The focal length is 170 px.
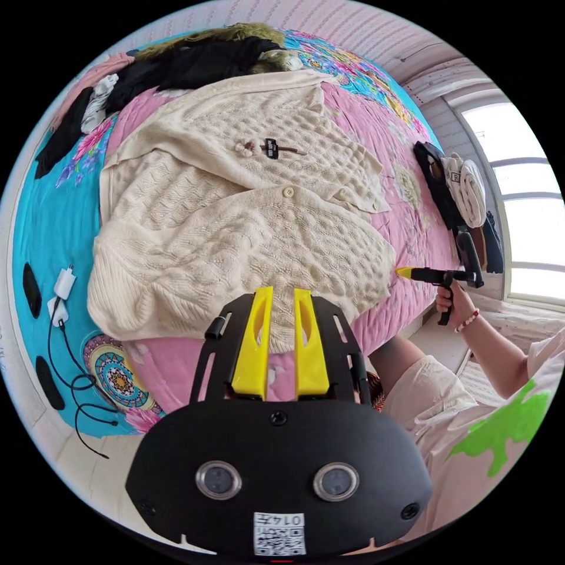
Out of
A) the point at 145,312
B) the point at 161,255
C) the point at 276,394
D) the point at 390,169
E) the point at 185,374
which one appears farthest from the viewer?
the point at 390,169

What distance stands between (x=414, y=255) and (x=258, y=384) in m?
0.536

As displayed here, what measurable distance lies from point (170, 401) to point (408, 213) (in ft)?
2.412

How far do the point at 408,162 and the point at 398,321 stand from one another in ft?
1.883

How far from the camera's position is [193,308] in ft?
0.504

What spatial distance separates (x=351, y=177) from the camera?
288mm

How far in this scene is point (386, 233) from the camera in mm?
348

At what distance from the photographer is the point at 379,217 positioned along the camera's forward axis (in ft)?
1.121

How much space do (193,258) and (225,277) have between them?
0.172 feet

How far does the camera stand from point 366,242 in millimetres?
301

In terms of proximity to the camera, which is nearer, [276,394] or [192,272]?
[192,272]

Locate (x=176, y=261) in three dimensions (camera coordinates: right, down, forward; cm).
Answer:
(-13.6, -3.3, 18.2)

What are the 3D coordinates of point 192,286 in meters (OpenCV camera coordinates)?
(-0.095, -0.001, 0.155)

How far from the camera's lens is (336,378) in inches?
2.51

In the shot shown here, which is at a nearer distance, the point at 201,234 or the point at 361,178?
the point at 201,234

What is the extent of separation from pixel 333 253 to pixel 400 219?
29.9 cm

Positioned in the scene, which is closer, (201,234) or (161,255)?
(161,255)

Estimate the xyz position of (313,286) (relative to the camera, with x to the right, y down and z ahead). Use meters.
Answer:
(0.043, -0.002, 0.241)

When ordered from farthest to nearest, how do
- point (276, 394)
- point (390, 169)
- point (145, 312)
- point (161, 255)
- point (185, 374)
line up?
point (390, 169)
point (276, 394)
point (185, 374)
point (161, 255)
point (145, 312)

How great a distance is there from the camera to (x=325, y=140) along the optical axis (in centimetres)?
26.8

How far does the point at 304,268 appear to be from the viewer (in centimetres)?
24.1

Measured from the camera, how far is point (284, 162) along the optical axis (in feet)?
0.806
